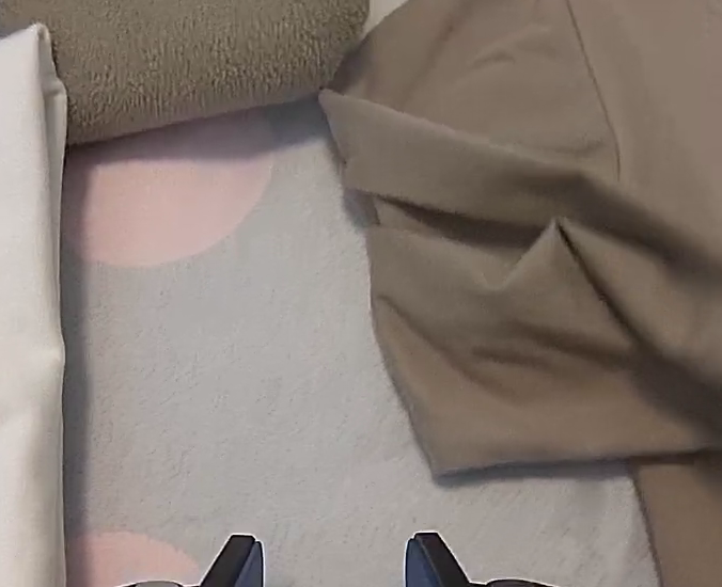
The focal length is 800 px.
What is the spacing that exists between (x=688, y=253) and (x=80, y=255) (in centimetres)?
19.1

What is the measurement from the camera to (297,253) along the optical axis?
24.6 centimetres

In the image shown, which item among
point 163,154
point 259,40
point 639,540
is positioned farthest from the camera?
point 163,154

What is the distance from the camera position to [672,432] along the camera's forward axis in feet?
0.709

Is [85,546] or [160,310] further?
[160,310]

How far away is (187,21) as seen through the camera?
22.9cm

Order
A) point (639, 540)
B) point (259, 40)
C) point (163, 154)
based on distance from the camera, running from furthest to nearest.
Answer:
point (163, 154), point (259, 40), point (639, 540)

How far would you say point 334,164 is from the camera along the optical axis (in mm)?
258

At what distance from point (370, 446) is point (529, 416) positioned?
4.6cm

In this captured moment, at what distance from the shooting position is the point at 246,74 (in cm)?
23.6

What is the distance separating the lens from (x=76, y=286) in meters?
0.244

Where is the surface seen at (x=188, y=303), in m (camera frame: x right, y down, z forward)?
(-0.053, 0.003, 0.240)

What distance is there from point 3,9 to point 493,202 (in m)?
0.169

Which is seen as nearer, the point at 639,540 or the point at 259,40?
the point at 639,540

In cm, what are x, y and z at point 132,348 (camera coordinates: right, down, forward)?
(-7.0, 1.6, 23.5)

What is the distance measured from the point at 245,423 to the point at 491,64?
152 mm

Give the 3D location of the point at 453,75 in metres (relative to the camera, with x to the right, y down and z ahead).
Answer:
(0.033, -0.078, 0.272)

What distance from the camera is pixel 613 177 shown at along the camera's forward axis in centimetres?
25.0

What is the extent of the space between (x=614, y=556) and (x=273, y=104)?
0.600 ft

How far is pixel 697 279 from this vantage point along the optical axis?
0.225 meters

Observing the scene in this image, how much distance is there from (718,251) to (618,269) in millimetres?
33

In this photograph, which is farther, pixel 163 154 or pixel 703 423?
pixel 163 154

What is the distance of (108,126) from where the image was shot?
246 millimetres
